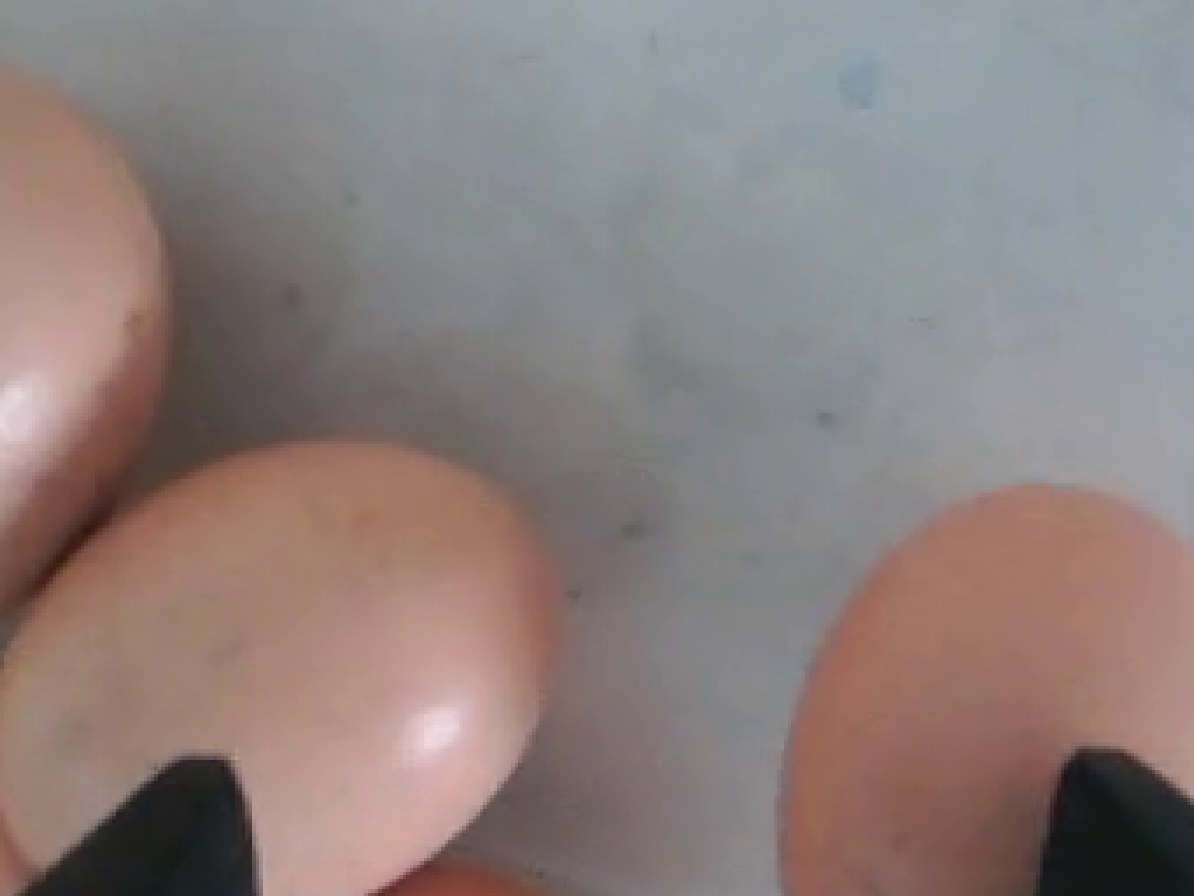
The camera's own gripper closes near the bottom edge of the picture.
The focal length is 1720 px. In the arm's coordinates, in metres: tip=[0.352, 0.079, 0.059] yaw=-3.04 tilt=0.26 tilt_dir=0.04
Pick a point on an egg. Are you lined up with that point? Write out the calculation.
Egg: pixel (1048, 621)
Where the gripper would land: (797, 535)
Offset right in the image ≈ 0.025 m
Offset up in the image ≈ 0.012 m, after correcting for the viewing angle (in raw pixels, the point is below the landing spot)
Image right, in the arm's axes = (cos(yaw), sin(yaw)) = (cos(-3.04), sin(-3.04)) = (-0.995, -0.101)
Image up, in the arm's axes = (-sin(yaw), cos(yaw)) = (0.101, -0.995)
Move = offset right · image right + offset up · image up = 0.025 · (-0.995, -0.101) + 0.012 · (0.101, -0.995) = (-0.024, -0.014) m
New position = tip + move = (0.352, 0.079) + (-0.024, -0.014) = (0.328, 0.065) m
Length of the move = √((-0.024)² + (-0.014)²) = 0.028 m
Lined up (within 0.02 m)? 0.028 ≥ 0.02, so no
